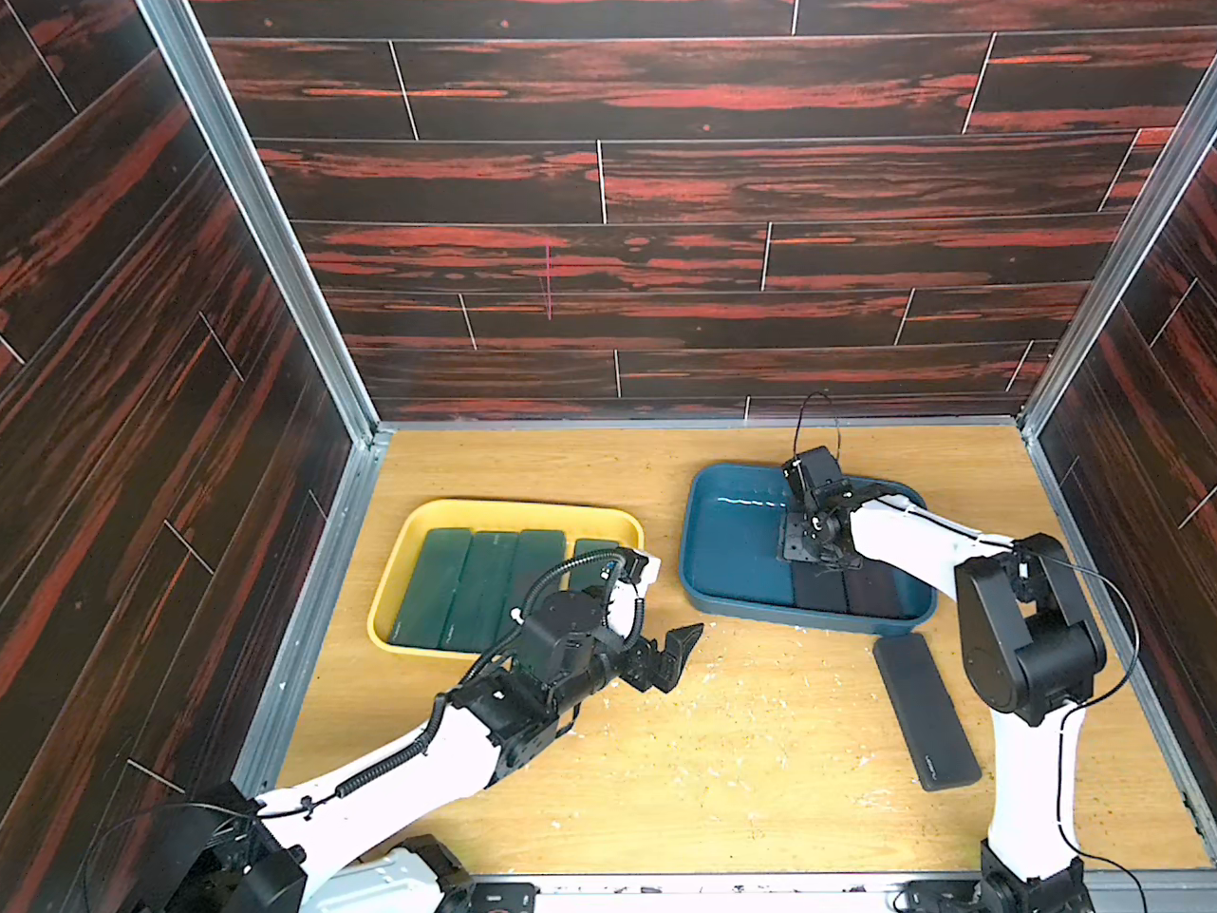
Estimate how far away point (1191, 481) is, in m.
0.88
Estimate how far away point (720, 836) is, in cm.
81.1
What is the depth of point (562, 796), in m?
0.84
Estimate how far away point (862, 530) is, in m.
0.74
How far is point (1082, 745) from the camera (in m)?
0.59
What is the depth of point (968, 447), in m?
1.19
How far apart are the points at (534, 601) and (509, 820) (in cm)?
37.1
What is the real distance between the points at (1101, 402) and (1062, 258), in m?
0.23
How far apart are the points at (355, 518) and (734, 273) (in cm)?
71.1
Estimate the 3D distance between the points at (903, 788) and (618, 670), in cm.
40.4
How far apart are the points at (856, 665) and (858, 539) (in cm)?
27.4
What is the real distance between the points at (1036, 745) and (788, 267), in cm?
69.2
